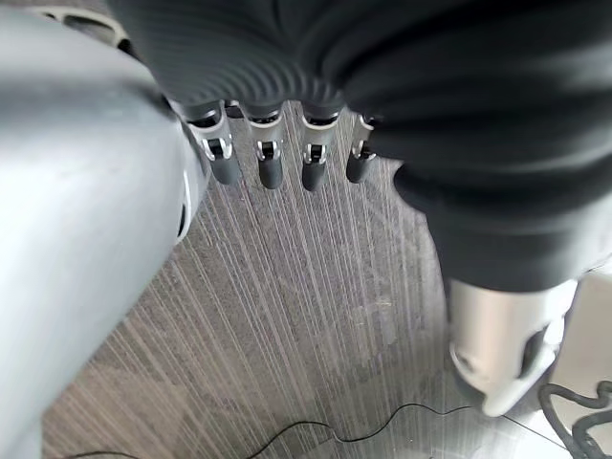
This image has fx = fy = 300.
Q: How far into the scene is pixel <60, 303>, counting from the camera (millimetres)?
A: 80 millimetres.
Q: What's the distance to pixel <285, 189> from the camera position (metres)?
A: 0.693 metres.
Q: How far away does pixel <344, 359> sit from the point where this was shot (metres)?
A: 1.034 metres.
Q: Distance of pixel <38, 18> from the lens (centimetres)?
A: 10.5 centimetres.
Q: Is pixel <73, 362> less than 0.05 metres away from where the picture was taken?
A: No.
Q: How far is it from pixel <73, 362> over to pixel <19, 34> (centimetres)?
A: 10.2 centimetres.
